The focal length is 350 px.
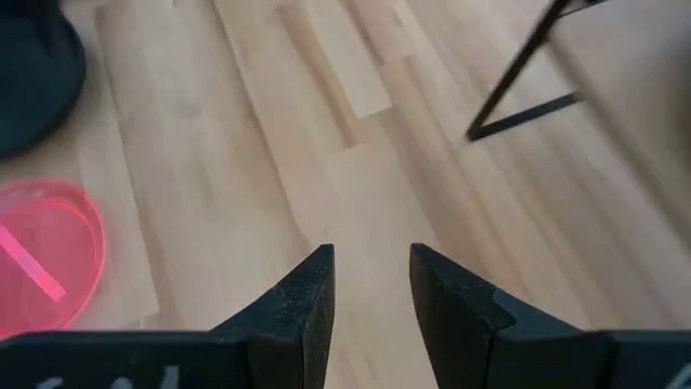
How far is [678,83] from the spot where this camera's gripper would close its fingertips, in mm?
205

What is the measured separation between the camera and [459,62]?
0.38 meters

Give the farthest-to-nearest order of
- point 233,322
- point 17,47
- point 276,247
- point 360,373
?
point 17,47, point 276,247, point 360,373, point 233,322

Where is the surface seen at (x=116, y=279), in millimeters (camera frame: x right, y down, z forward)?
(-205, 74, 314)

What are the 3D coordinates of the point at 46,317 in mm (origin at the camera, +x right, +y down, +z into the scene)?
(-259, 105, 304)

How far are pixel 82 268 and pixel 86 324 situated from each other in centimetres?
5.0

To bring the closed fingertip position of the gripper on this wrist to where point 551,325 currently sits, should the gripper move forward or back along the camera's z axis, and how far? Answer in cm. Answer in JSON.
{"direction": "back", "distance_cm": 4.9}

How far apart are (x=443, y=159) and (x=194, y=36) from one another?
309 millimetres

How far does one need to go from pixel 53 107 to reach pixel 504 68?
47.6 cm

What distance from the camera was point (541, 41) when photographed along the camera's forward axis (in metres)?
0.21

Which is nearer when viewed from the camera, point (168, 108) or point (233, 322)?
point (233, 322)

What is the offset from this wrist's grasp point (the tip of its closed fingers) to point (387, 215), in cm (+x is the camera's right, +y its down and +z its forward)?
(3.0, -0.1, 21.6)

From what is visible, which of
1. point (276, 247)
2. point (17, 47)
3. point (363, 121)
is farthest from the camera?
point (17, 47)

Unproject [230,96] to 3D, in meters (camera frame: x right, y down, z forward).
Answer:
(-0.119, -0.106, 0.371)

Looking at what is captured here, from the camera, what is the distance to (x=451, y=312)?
7.7 centimetres

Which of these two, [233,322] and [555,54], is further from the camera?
[555,54]

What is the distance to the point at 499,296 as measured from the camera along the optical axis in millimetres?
71

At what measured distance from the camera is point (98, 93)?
1.239ft

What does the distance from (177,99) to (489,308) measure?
38.8cm

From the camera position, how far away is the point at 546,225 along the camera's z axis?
318mm

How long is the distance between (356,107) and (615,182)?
25.9 cm

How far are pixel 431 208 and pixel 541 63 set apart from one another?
0.21 meters

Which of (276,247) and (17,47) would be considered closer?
(276,247)

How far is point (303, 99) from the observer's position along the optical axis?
366 mm

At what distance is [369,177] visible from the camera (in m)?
0.34

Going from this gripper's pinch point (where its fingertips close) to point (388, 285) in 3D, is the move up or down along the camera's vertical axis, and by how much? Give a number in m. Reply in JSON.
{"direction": "down", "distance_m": 0.059}

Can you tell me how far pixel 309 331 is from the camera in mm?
63
